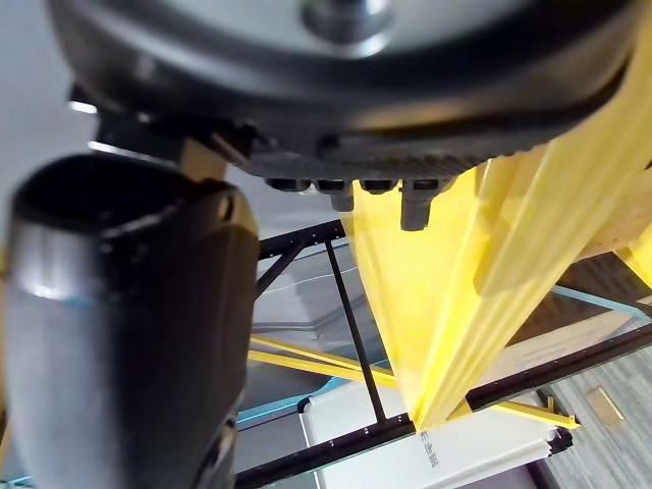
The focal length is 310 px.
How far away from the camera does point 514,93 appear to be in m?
0.049

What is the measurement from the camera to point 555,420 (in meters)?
1.295

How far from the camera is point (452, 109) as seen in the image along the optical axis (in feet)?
0.163

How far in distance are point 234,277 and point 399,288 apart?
0.258 metres

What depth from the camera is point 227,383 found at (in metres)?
0.064

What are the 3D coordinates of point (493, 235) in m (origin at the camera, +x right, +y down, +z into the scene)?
(0.069, -0.007, 0.133)

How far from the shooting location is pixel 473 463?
1.278 m

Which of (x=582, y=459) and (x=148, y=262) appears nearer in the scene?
(x=148, y=262)

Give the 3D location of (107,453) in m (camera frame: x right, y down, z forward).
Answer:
(-0.030, 0.027, 0.041)

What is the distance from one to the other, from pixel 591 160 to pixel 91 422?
15.0 cm

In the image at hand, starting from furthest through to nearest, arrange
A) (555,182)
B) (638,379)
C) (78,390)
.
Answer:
(638,379) > (555,182) > (78,390)

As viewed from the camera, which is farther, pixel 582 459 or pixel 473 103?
pixel 582 459

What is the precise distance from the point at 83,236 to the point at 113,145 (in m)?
0.018

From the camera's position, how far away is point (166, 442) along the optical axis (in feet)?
0.158

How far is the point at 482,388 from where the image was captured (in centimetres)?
52.5

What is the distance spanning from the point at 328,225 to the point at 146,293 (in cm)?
73.9

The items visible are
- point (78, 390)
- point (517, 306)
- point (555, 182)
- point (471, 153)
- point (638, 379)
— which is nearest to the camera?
point (78, 390)

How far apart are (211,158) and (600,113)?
0.347ft

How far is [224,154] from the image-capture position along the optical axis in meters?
0.060

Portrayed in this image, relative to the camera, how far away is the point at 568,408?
129.8 cm

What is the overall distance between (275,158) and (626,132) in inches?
4.70

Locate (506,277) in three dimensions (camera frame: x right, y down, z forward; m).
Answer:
(0.085, 0.013, 0.151)

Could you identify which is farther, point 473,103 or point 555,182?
point 555,182
